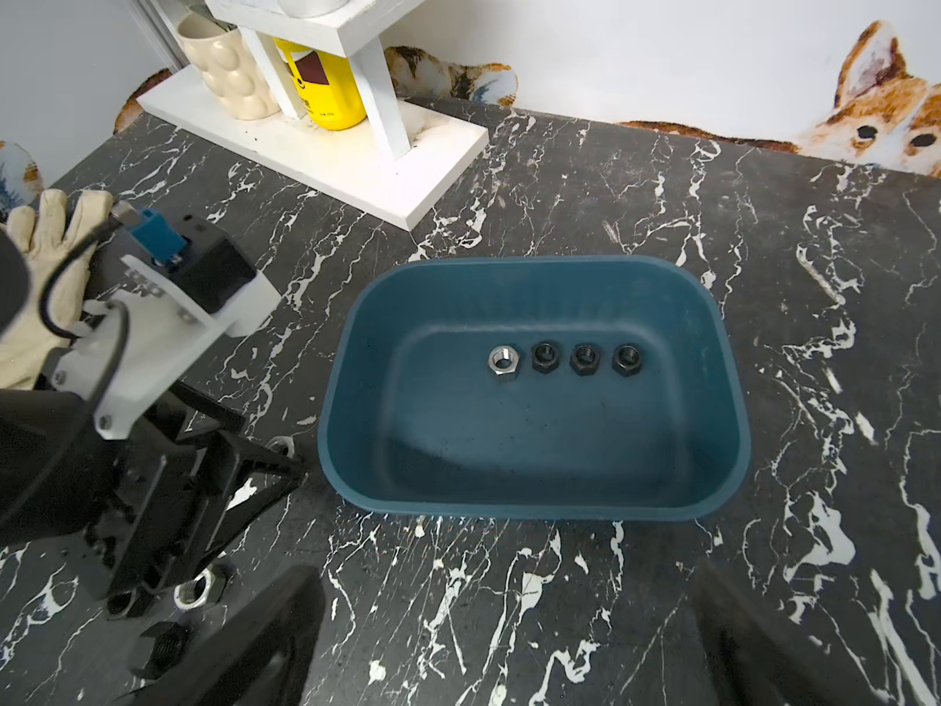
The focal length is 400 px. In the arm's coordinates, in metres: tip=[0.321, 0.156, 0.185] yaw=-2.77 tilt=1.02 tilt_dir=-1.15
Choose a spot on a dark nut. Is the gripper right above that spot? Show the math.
Dark nut: pixel (626, 359)
Going straight down, the gripper lands at: (531, 606)
Offset right in the image ≈ 0.076 m
Offset up in the image ≈ 0.155 m
Image right, in the arm's axes = (cos(yaw), sin(yaw)) = (cos(-2.77), sin(-2.77)) = (-0.932, -0.363)
Image up, in the arm's axes = (-sin(yaw), cos(yaw)) = (0.363, -0.932)
Move = offset right × image right + offset up × image up = 0.076 × (-0.932, -0.363) + 0.155 × (0.363, -0.932) = (-0.015, -0.172) m
Target = tip + move = (0.321, 0.156) + (-0.015, -0.172) = (0.306, -0.016) m
Length of the move = √((-0.015)² + (-0.172)²) = 0.173 m
Lined up (within 0.02 m)? 0.173 ≥ 0.02, so no
